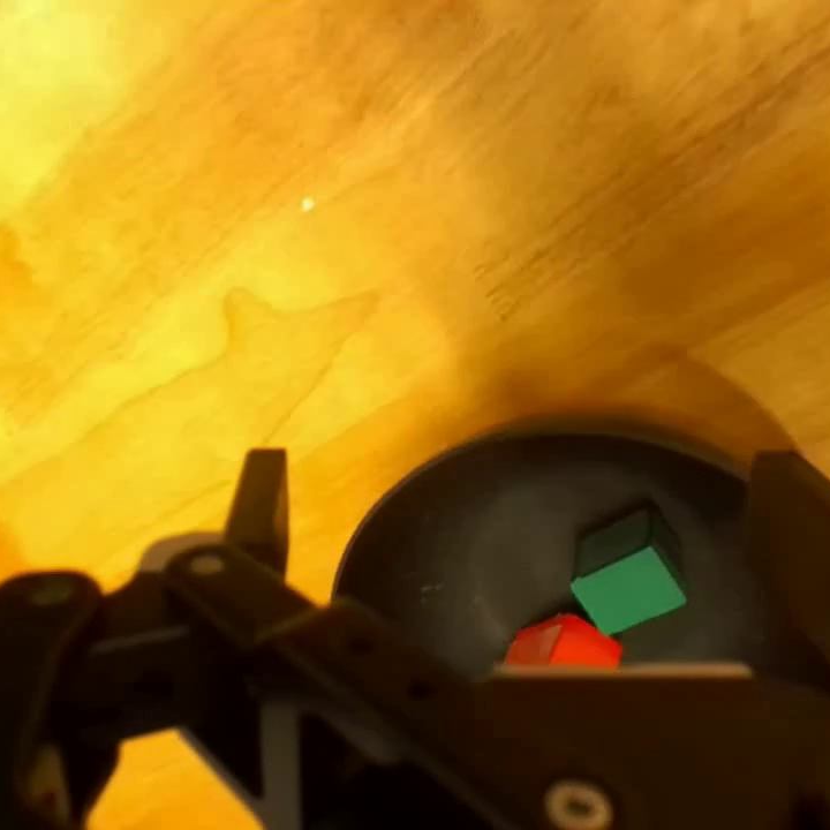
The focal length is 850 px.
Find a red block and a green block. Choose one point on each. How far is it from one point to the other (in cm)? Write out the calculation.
Red block: pixel (567, 642), depth ≈ 30.5 cm
Green block: pixel (627, 589), depth ≈ 28.5 cm
Difference in the image plane ≈ 2.8 cm
Depth difference = 30.5 − 28.5 = 2.0 cm
Total distance = √(difference in the image plane² + depth difference²) = √(2.8² + 2.0²) = 3.4 cm
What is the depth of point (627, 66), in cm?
26.6
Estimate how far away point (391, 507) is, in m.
0.288
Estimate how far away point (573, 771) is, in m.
0.071
